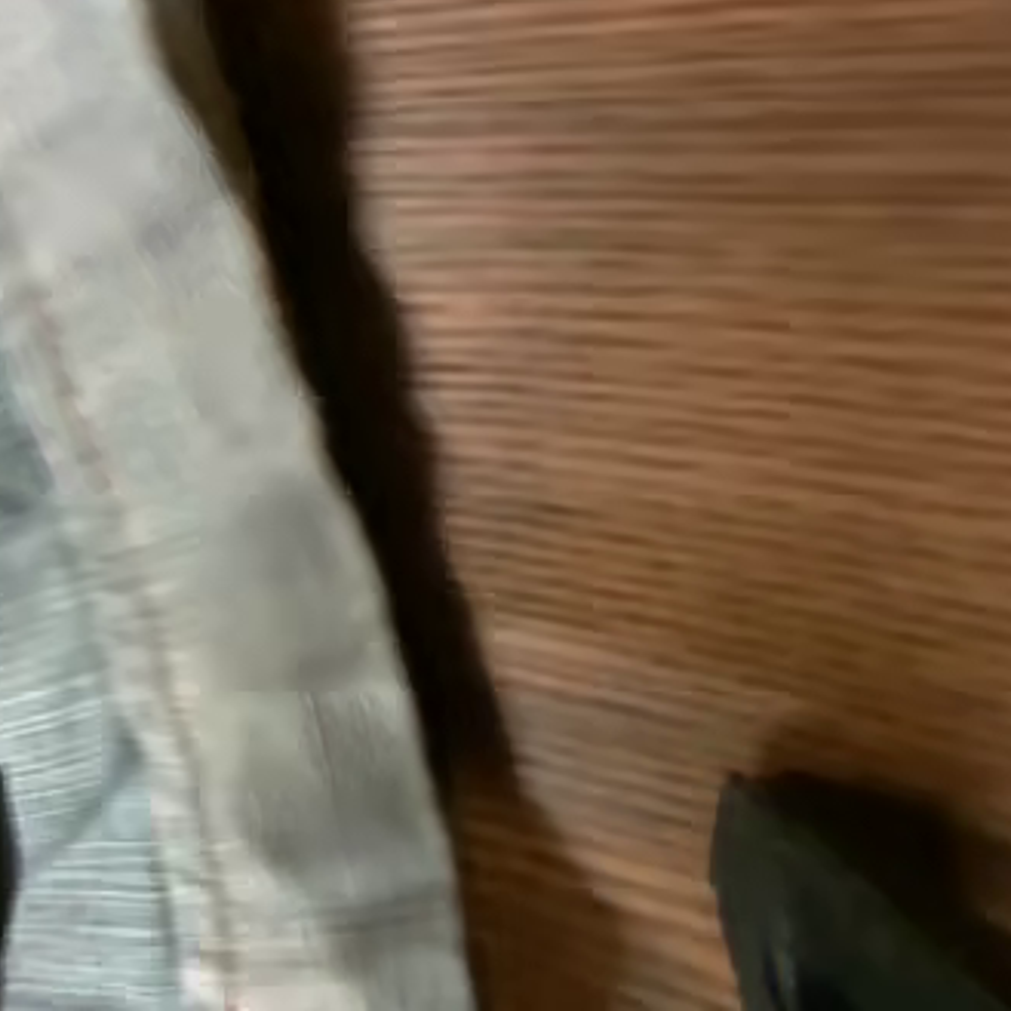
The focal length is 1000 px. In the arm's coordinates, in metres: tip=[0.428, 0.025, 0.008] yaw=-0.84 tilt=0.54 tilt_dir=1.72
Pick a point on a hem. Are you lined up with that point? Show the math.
Hem: pixel (210, 613)
Spot straight below the gripper: (462, 744)
Error right in the image: about -0.030 m
Error up in the image: about 0.013 m
Image right, in the arm's axes = (cos(yaw), sin(yaw)) = (cos(-0.84), sin(-0.84)) = (0.667, -0.745)
Image up, in the arm's axes = (-sin(yaw), cos(yaw)) = (0.745, 0.667)
Move = error right * image right + error up * image up = -0.030 * (0.667, -0.745) + 0.013 * (0.745, 0.667) = (-0.010, 0.031) m
New position = tip + move = (0.428, 0.025) + (-0.010, 0.031) = (0.418, 0.056) m
Distance to move = sqrt((-0.010)^2 + 0.031^2) = 0.033 m
Lined up (within 0.02 m)? 0.033 >= 0.02, so no
